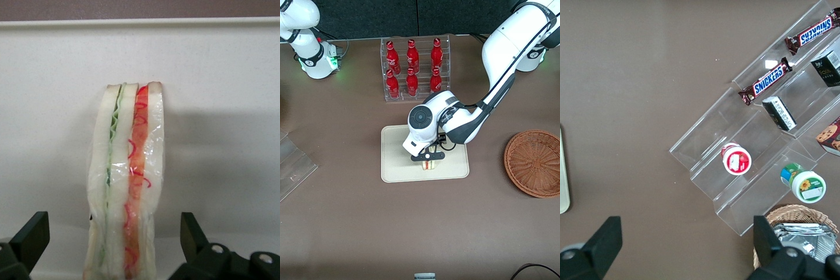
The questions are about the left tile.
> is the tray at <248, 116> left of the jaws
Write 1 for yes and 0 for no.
0
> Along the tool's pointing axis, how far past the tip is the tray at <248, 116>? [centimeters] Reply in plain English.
The along-axis distance from the fingertips to the tray at <248, 116> works out to 4.3 centimeters.
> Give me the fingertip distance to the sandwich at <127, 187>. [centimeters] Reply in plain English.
Distance from the claw tips to the sandwich at <127, 187> is estimated at 4.3 centimeters.
